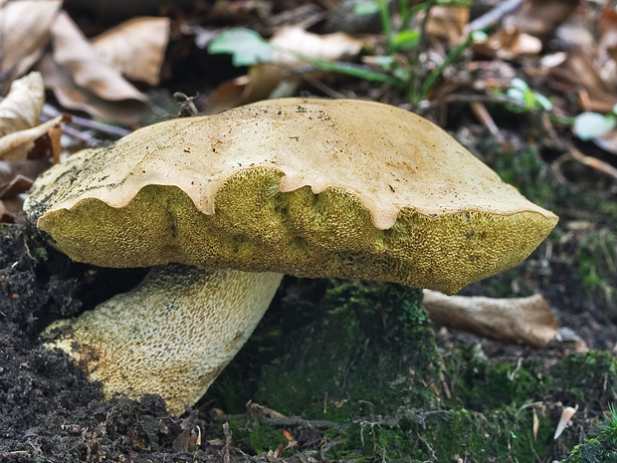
Q1. Give an estimate of the distance between the bolete mushroom seen at (265, 226) and the mushroom stem seen at (168, 332).
A1. 4.5 centimeters

Q2. Width of the mushroom stem please.
A2. Something like 3.3 centimeters.

